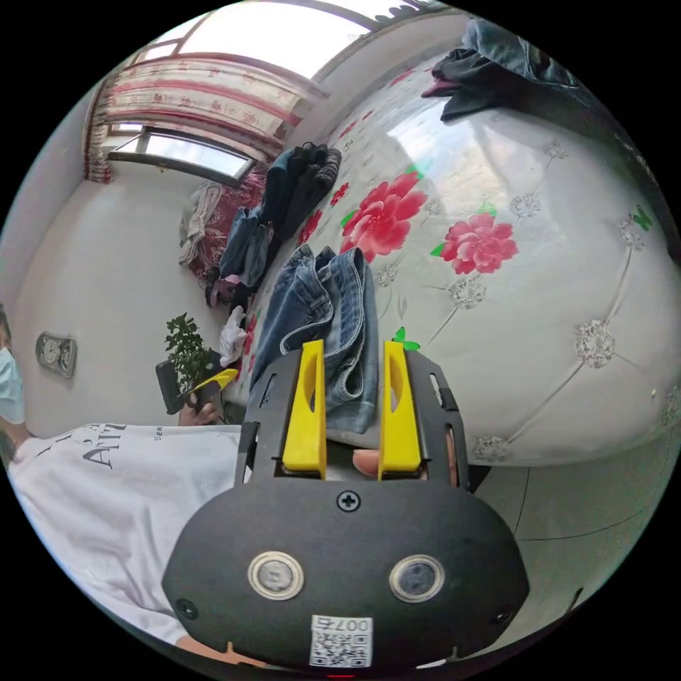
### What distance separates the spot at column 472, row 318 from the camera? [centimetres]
15.6

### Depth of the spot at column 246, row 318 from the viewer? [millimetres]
1063

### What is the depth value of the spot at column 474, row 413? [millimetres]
137

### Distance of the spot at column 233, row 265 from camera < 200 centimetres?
Yes.

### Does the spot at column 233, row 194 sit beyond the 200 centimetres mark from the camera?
No.

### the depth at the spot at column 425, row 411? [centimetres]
7.3

